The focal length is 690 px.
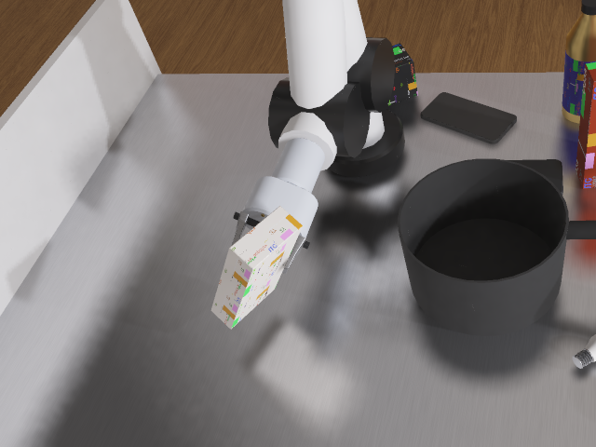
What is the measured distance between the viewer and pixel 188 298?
3.312ft

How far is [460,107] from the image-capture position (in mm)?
1137

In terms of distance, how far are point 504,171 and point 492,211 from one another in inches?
3.19

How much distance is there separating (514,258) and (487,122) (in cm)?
27.2

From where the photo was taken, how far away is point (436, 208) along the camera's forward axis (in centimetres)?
94.8

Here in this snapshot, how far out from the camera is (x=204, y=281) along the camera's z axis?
1.024 meters

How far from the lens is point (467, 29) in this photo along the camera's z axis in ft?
9.395

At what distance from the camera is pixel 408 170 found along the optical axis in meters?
1.080

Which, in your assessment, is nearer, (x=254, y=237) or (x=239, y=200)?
(x=254, y=237)

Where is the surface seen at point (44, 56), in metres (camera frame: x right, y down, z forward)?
(-1.290, -0.850, 3.529)

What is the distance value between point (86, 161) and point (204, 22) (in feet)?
7.612

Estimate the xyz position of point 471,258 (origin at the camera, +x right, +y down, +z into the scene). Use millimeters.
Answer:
(235, 47, 937)

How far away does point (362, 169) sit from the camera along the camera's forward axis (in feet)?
3.538

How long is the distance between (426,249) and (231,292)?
29.7 cm

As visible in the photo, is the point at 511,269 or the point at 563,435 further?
the point at 511,269

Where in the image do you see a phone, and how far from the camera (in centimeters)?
[468, 117], 111.6 centimeters

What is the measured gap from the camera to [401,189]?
1057mm

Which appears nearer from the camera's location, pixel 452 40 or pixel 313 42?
pixel 313 42
